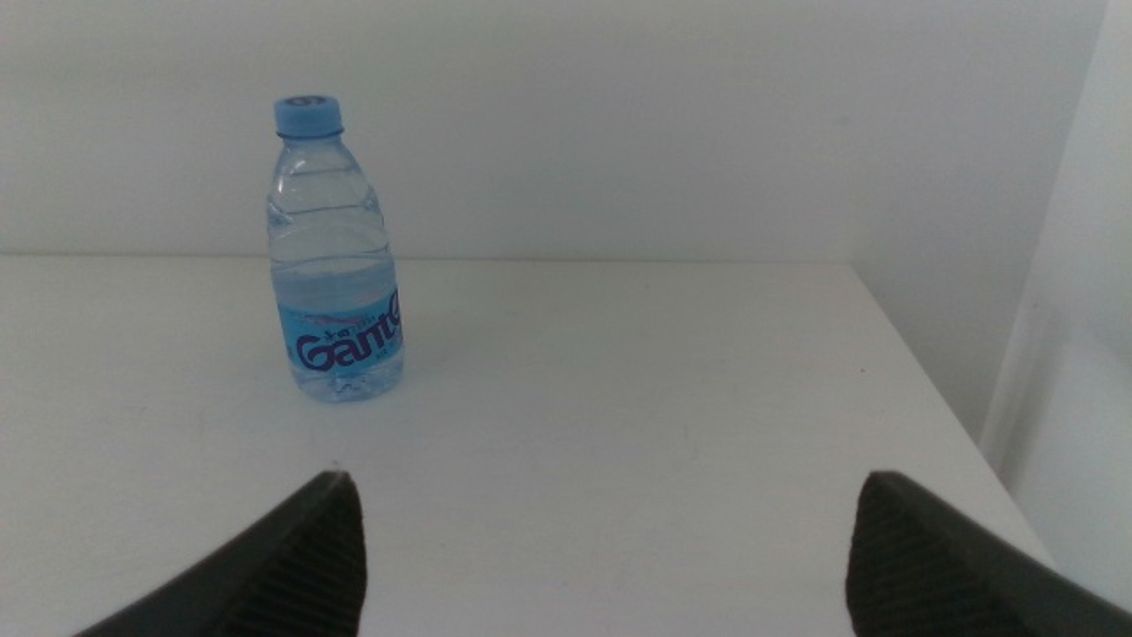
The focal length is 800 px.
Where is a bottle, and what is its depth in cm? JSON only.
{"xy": [328, 239], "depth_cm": 41.9}
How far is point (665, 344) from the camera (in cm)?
52.7
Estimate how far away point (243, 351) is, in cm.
51.6
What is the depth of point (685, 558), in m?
0.351
